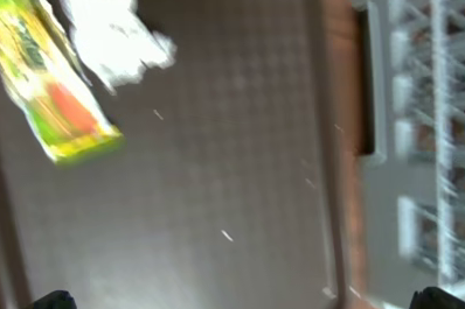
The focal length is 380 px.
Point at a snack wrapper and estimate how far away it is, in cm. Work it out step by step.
Location: (46, 88)
Endpoints: (7, 91), (74, 53)
Span in the image = √((74 - 7)² + (91 - 53)²) = 77 px
Actual span ≈ 5.7 cm
Depth = focal length · actual span / span in the image = 380 · 5.7 / 77 = 28.1 cm
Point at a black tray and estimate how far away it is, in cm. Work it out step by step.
Location: (184, 229)
Endpoints: (1, 179), (336, 151)
Span in the image = √((336 - 1)² + (179 - 151)²) = 336 px
Actual span ≈ 29.7 cm
Depth = focal length · actual span / span in the image = 380 · 29.7 / 336 = 33.6 cm
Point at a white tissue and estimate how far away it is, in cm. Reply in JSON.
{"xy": [118, 48], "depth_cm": 28.8}
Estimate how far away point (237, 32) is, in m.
0.34
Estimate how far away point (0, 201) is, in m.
0.29
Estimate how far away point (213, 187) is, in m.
0.34
